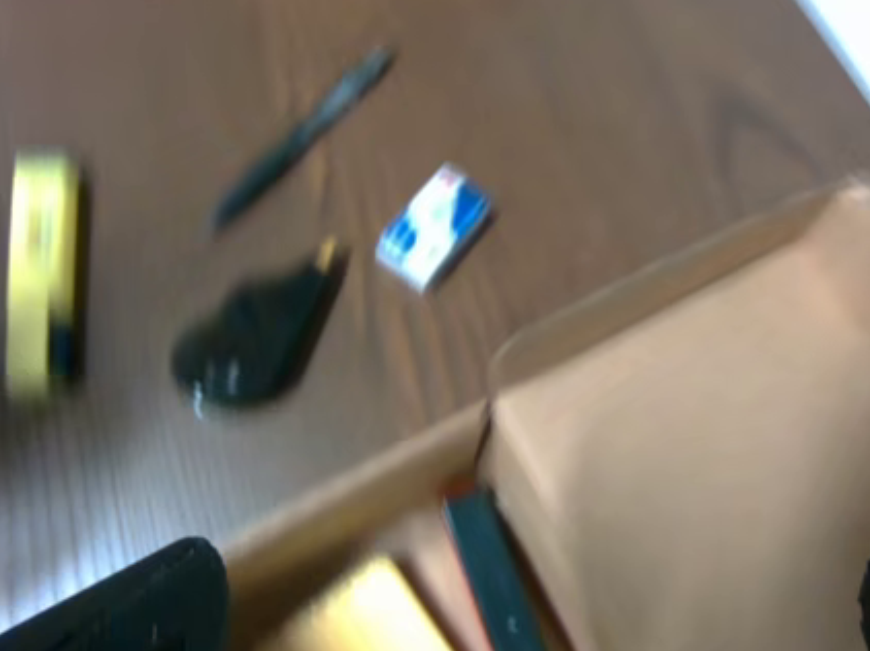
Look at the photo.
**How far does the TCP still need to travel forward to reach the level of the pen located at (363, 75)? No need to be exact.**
That'd be 32 cm.

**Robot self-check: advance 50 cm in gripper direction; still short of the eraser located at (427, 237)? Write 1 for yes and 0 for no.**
0

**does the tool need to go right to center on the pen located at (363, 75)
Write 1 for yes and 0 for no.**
0

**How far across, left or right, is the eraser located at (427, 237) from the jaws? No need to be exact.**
For the eraser located at (427, 237): 5 cm to the left.

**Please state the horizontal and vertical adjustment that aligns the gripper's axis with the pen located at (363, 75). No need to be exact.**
To line the gripper up with the pen located at (363, 75) in its own frame, it should move 10 cm to the left and 6 cm up.

